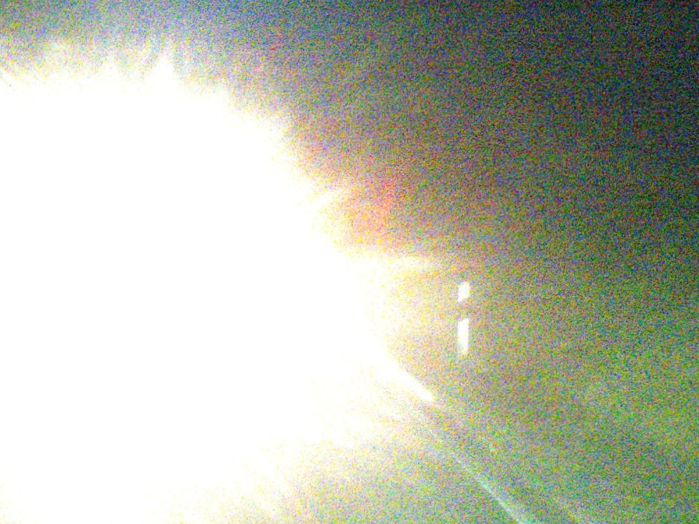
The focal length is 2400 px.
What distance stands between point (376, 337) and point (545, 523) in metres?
20.4

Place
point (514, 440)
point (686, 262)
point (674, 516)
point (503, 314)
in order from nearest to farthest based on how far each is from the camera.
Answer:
1. point (674, 516)
2. point (514, 440)
3. point (503, 314)
4. point (686, 262)

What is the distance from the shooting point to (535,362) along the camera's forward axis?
1089 inches

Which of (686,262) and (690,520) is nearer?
(690,520)

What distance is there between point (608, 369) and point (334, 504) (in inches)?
386

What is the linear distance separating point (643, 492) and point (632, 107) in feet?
91.9

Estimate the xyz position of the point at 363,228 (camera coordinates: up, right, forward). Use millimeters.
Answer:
(463, 200, 33894)

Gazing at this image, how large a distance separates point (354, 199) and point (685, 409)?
15.5m

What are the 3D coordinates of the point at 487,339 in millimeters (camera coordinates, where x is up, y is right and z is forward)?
(-901, 1609, 28177)

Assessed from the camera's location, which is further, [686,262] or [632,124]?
[632,124]

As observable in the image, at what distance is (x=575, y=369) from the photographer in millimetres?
24991

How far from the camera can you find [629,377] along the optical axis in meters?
21.7

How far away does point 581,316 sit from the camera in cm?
2983

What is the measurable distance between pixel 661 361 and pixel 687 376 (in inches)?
62.2

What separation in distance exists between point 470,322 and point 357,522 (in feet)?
49.8

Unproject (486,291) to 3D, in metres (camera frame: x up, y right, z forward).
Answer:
(-0.34, 1.60, 28.12)

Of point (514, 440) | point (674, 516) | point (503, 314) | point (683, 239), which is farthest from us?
point (683, 239)

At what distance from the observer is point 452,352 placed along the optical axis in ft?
92.8

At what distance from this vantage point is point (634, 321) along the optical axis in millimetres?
26070

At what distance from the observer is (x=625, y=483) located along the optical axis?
13644 mm

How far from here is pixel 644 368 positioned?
21699 millimetres

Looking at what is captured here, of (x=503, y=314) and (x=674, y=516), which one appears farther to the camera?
(x=503, y=314)

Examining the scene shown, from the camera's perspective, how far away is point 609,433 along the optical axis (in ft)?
57.6
